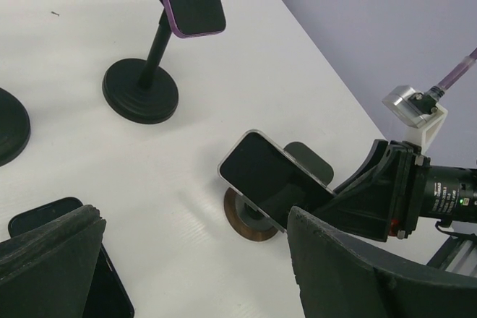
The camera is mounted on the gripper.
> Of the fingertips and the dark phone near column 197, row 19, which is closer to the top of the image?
the dark phone near column 197, row 19
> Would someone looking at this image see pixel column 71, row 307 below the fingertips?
yes
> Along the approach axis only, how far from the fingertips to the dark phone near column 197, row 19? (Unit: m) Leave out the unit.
0.225
